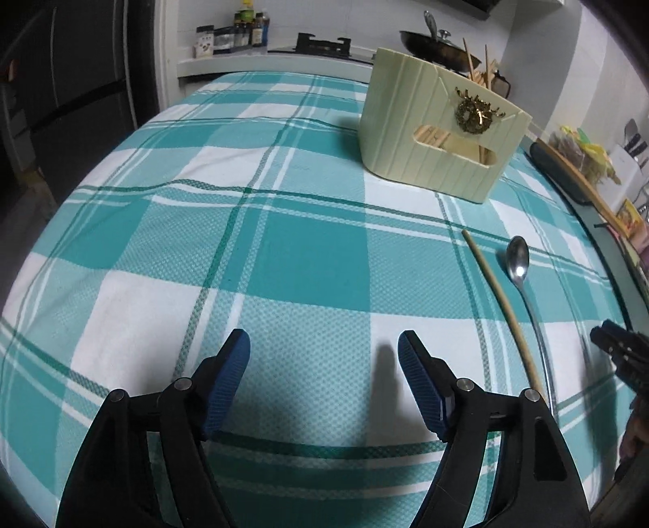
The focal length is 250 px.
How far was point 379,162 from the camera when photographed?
0.722ft

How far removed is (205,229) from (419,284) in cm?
15.2

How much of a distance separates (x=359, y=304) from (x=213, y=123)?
0.303 meters

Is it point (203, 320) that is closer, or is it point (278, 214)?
point (203, 320)

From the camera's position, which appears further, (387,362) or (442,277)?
(442,277)

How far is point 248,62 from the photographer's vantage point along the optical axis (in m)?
0.468

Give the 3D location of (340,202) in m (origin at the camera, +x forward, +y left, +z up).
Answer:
(0.196, -0.015, 0.053)

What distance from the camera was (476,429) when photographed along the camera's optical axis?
5.1 cm

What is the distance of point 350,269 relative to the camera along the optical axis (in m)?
0.159

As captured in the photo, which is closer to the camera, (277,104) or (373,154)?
(373,154)

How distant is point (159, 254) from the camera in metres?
0.143

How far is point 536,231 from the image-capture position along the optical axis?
239mm

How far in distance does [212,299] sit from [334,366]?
7.6 centimetres

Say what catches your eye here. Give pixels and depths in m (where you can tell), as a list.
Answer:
- metal spoon (518, 259): 0.170 m
- teal checked tablecloth (308, 259): 0.158 m
- cream utensil holder (426, 133): 0.186 m
- dark fridge (73, 101)

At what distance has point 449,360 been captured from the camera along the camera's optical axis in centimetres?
12.8

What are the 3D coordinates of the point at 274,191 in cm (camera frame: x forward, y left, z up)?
(19.5, 3.9, 6.3)

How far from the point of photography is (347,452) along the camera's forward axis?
94 millimetres

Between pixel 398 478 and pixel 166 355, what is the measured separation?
133mm
